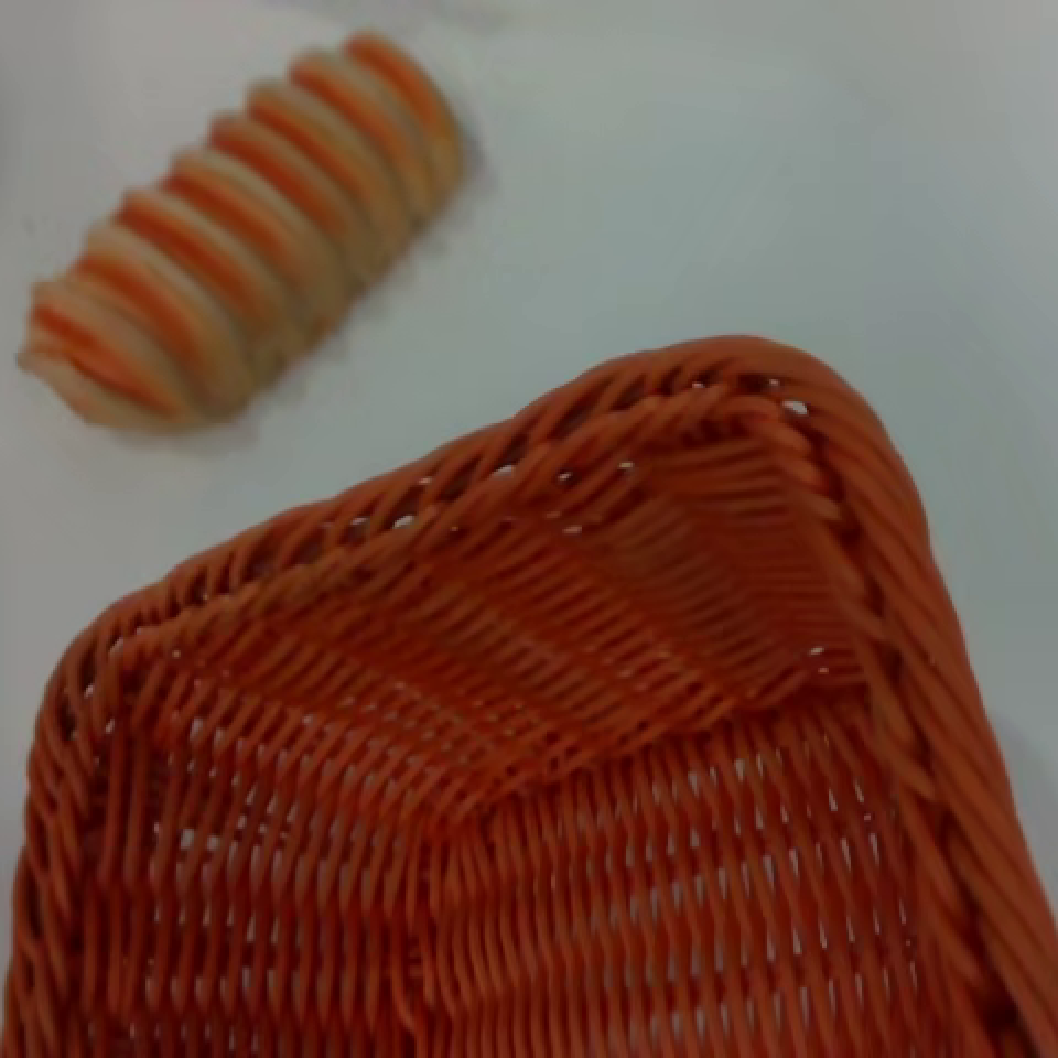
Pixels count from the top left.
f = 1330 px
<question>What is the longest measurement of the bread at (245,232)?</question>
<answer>5.4 inches</answer>
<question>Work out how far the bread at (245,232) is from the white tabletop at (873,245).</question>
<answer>7.4 inches</answer>
